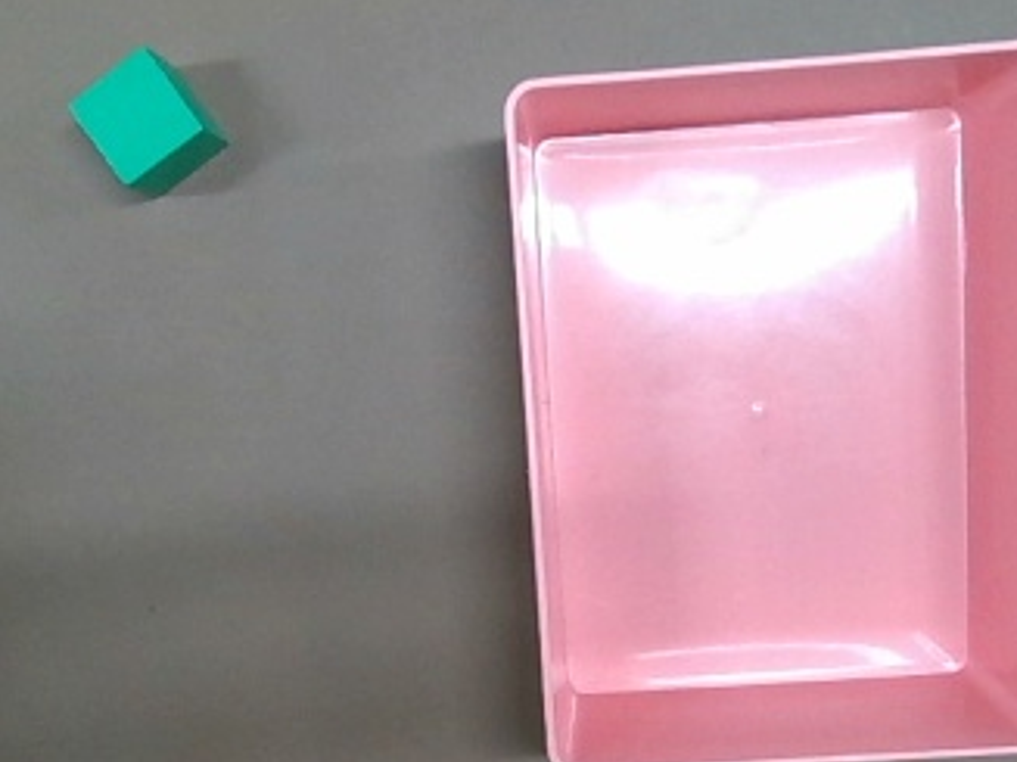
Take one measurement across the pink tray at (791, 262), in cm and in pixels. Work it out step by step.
Real size ~ 32.6 cm
Edges: (781, 64), (821, 760)
Apparent size = sqrt((821 - 781)**2 + (760 - 64)**2) = 697 px
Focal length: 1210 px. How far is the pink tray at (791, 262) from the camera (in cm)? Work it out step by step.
Depth = focal length * real size / apparent size = 1210 * 32.6 / 697 = 56.6 cm
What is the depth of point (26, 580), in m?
0.68
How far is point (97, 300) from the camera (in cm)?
64.9
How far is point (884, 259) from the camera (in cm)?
62.4
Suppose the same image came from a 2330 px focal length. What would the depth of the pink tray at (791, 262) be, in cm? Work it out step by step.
Depth = focal length * real size / apparent size = 2330 * 32.6 / 697 = 109.0 cm
